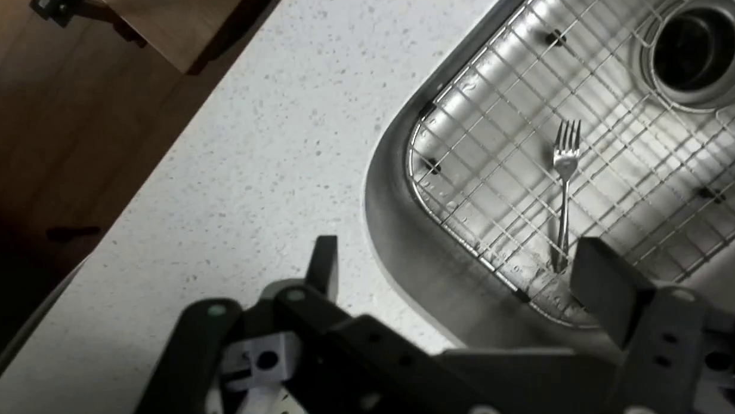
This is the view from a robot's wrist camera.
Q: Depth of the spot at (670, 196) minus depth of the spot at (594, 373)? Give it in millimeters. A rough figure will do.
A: 415 millimetres behind.
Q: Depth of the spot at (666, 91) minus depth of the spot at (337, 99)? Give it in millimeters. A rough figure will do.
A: 200 millimetres behind.
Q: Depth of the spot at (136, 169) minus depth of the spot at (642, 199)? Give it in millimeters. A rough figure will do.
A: 835 millimetres behind.
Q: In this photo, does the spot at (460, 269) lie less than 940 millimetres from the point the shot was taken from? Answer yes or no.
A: Yes.
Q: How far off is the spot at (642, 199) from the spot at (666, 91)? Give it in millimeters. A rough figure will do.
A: Just about 122 millimetres.
